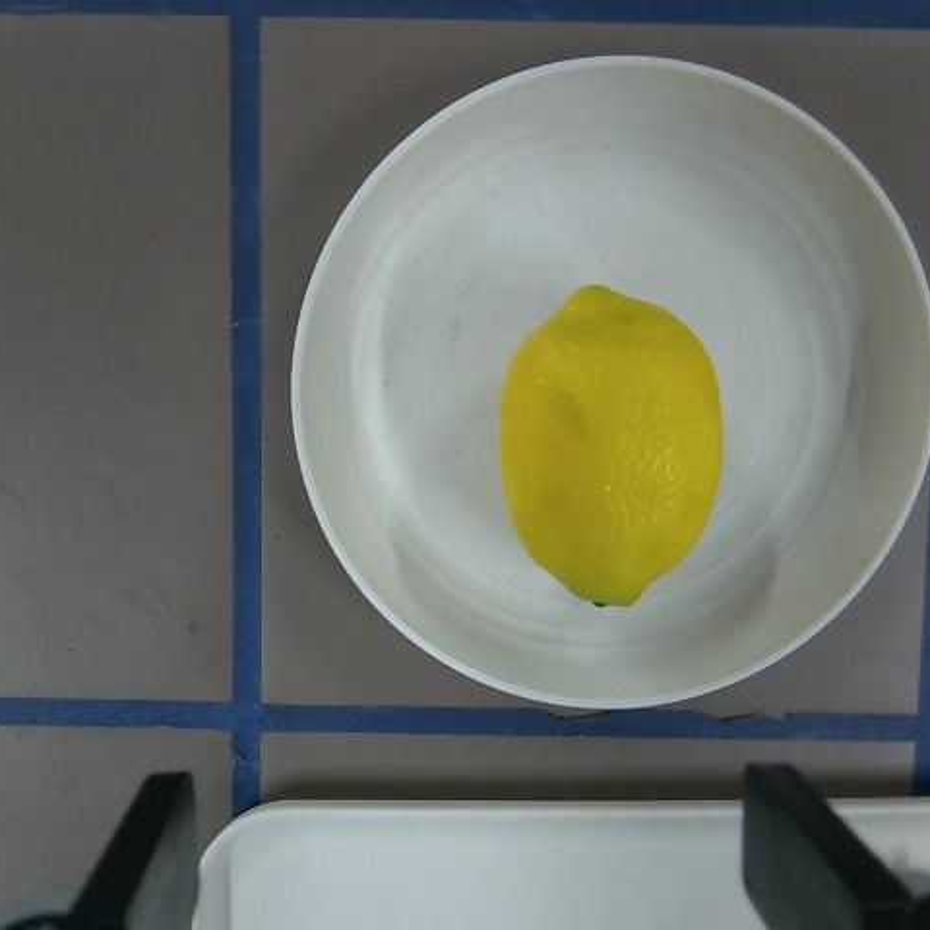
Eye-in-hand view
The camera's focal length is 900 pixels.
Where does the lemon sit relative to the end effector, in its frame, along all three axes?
right: 4.4 cm, up: 6.5 cm, forward: 8.5 cm

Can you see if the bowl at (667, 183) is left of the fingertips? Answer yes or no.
no

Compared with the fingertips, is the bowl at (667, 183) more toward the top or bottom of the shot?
top

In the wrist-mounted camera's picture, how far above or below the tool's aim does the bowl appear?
up: 13.3 cm

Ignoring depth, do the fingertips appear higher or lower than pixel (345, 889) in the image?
higher

